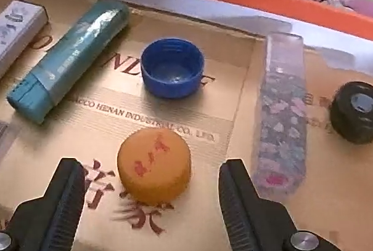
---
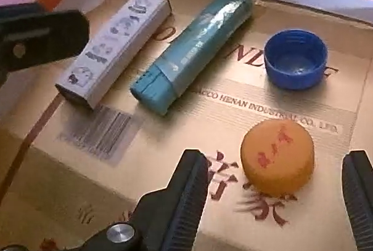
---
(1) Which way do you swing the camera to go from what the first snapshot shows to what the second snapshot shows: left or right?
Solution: Left.
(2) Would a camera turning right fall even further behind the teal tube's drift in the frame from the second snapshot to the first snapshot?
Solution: Yes.
